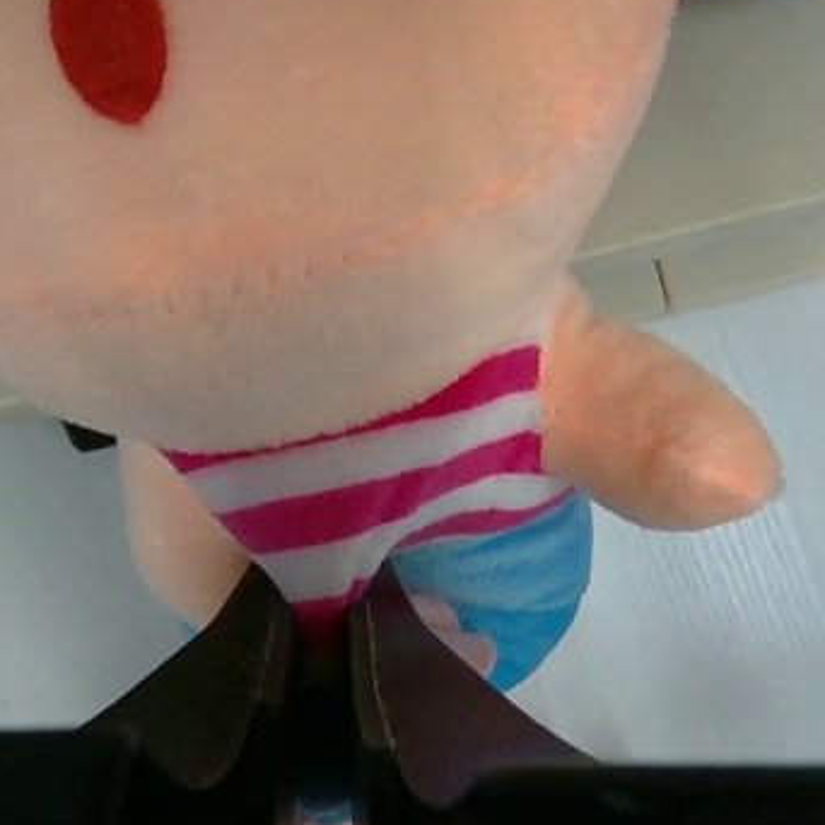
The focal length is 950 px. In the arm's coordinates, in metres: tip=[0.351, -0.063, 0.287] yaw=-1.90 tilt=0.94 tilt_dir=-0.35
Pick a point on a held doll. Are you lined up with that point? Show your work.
Held doll: pixel (254, 133)
Going straight down, the gripper lands at: (317, 538)
Error right in the picture ≈ -0.006 m
Error up in the picture ≈ 0.040 m
Picture right, in the arm's axes = (cos(yaw), sin(yaw)) = (cos(-1.90), sin(-1.90)) = (-0.323, -0.946)
Picture up, in the arm's axes = (-sin(yaw), cos(yaw)) = (0.946, -0.323)
Move = error right * picture right + error up * picture up = -0.006 * (-0.323, -0.946) + 0.040 * (0.946, -0.323) = (0.040, -0.007) m
New position = tip + move = (0.351, -0.063) + (0.040, -0.007) = (0.391, -0.070) m
Length of the move = sqrt(0.040^2 + (-0.007)^2) = 0.041 m
Lined up (within 0.02 m)? 0.041 >= 0.02, so no
